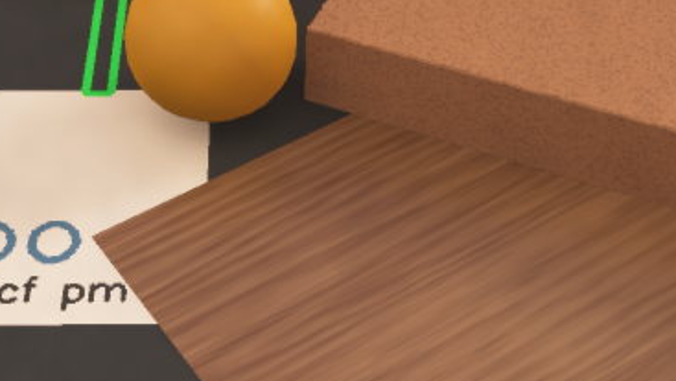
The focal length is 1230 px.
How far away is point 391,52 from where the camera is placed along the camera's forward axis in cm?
46.2

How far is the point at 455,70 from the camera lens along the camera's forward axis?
0.456 meters

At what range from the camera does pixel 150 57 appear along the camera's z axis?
0.450m

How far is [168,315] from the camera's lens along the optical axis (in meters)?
0.417

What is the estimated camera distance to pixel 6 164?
465 mm

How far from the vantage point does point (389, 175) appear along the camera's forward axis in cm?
46.8

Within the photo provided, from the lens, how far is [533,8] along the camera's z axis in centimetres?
48.3

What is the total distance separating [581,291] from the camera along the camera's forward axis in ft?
1.418
